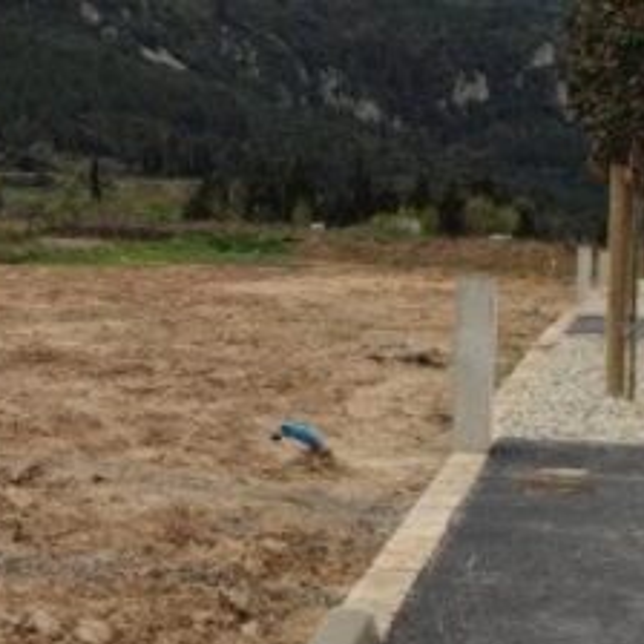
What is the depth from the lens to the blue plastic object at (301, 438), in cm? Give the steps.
Edge pixels: (274, 430), (329, 450)
Physical span across the line of sight ≈ 40.0 cm
Span in pixels = sqrt((329 - 274)^2 + (450 - 430)^2) = 59 px
Focal length ≈ 2010 px
Depth = focal length * physical span / span in pixels = 2010 * 40.0 / 59 = 1362.7 cm
